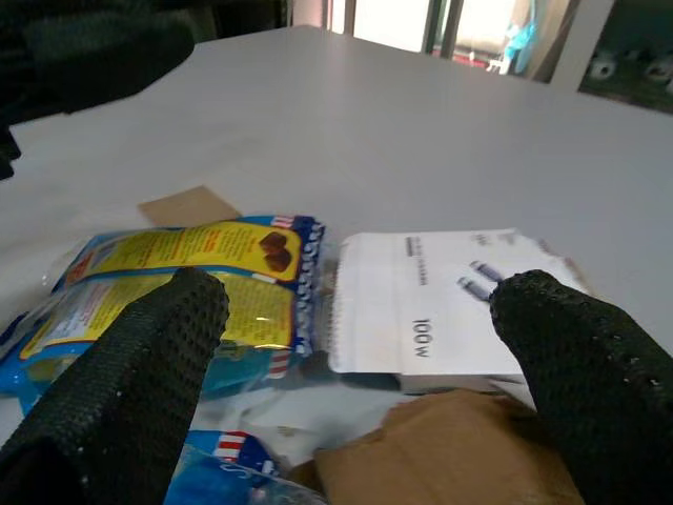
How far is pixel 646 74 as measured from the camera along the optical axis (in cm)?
85.2

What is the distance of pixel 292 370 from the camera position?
0.192 meters

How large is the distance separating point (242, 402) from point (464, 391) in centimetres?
9.1

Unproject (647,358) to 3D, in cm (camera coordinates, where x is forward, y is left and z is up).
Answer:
(6.4, -4.7, -1.7)

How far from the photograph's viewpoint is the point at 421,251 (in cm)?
22.2

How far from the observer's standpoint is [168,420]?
0.071 m

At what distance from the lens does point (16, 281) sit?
0.229m

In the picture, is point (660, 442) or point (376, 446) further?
point (376, 446)

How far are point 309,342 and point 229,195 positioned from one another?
0.162 meters

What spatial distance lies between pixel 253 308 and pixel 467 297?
0.098 metres

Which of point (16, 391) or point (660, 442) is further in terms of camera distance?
point (16, 391)

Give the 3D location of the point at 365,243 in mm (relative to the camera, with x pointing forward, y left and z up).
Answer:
(228, -17, 2)

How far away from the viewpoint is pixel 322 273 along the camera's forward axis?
235 mm

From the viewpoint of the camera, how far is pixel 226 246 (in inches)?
8.44

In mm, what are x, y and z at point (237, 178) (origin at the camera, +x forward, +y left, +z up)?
(330, 75, 54)

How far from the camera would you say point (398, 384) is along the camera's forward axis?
186mm

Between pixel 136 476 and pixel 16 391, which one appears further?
pixel 16 391

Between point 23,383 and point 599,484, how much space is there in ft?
0.671

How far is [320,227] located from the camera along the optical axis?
237 millimetres

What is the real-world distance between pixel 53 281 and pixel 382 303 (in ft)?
0.595

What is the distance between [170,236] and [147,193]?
0.347 feet

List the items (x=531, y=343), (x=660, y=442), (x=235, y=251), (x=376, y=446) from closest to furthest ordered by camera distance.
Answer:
(x=660, y=442) → (x=531, y=343) → (x=376, y=446) → (x=235, y=251)

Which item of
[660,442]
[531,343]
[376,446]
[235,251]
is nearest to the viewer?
[660,442]
